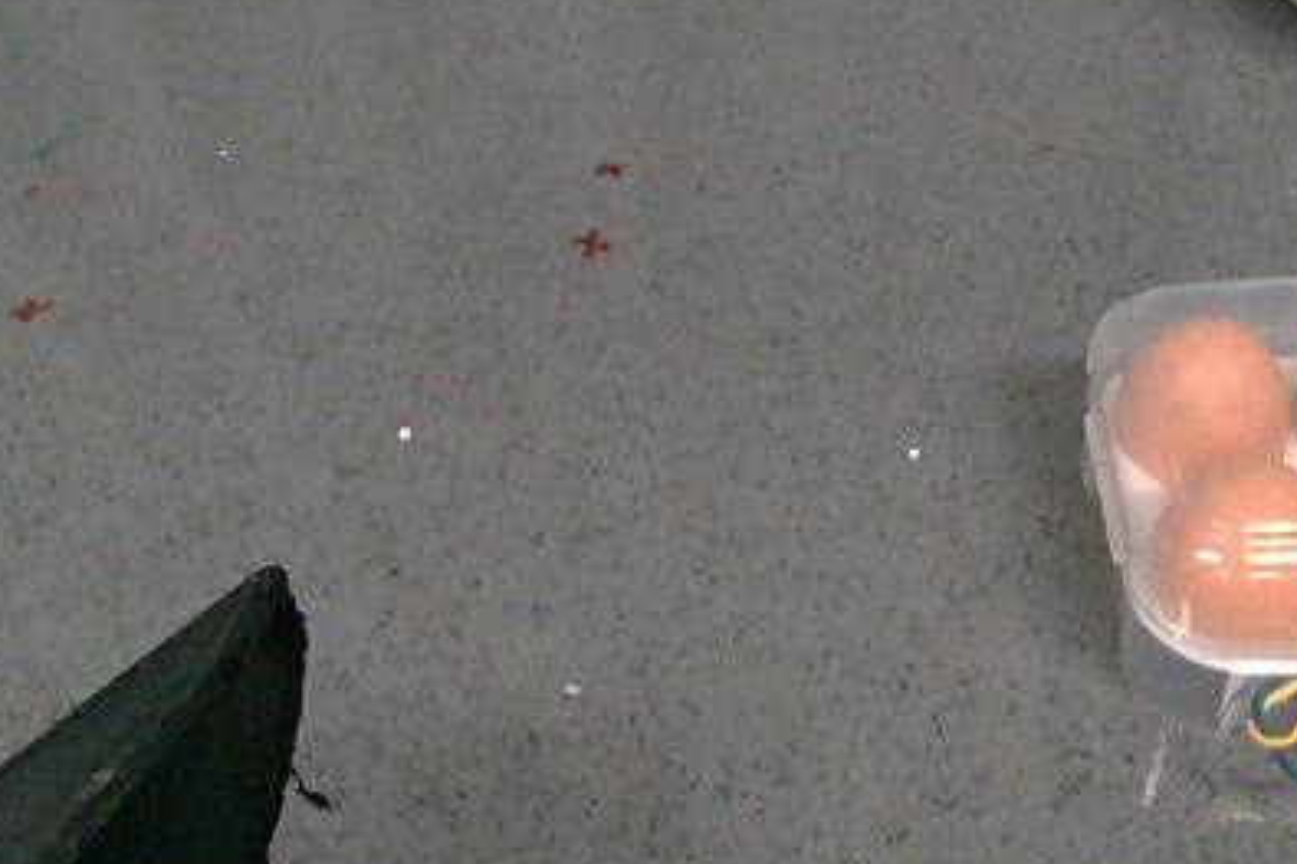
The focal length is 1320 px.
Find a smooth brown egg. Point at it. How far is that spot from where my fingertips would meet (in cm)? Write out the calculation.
Where the fingertips would meet: at (826, 618), depth: about 10.2 cm
Smooth brown egg: at (1249, 550), depth: about 27.7 cm
Forward = object depth - fingertip depth = 27.7 - 10.2 = 17.5 cm
Right of the fingertips: about 10.5 cm
Down from the fingertips: about 2.3 cm
Distance = sqrt(forward^2 + right^2 + down^2) = sqrt(17.5^2 + 10.5^2 + 2.3^2) = 20.5 cm
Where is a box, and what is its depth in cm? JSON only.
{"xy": [1196, 675], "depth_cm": 29.4}
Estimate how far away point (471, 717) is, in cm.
32.9
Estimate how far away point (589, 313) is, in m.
0.45
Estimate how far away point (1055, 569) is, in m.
0.35
